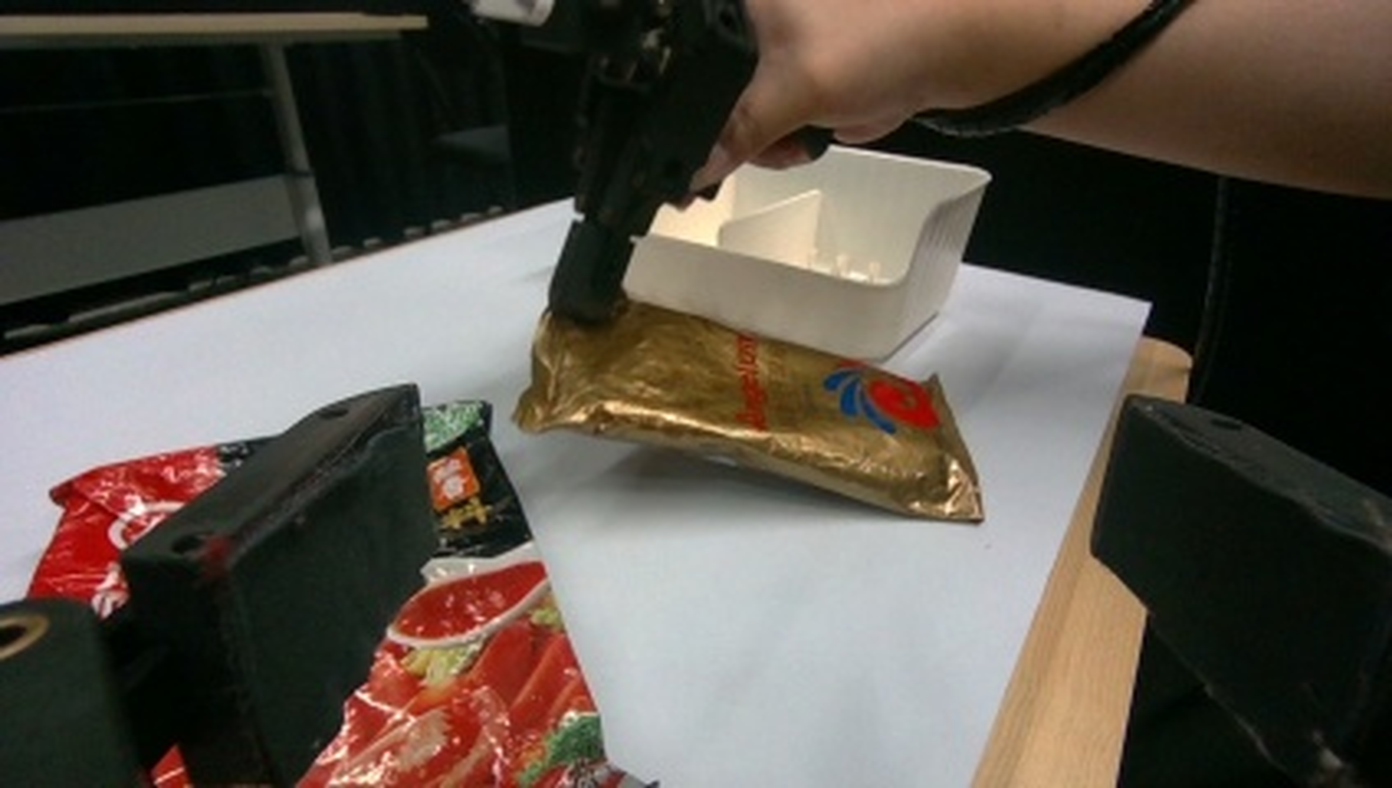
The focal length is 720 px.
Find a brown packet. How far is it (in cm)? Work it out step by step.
Position in the image: (654, 379)
Edges: (534, 356), (967, 451)
Span in pixels = √((967 - 534)² + (451 - 356)²) = 443 px
Actual span ≈ 18.7 cm
Depth = focal length · actual span / span in pixels = 720 · 18.7 / 443 = 30.4 cm
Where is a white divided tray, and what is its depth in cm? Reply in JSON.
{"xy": [848, 208], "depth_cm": 50.1}
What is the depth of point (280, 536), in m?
0.06
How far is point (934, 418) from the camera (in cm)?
32.0
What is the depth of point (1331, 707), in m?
0.06
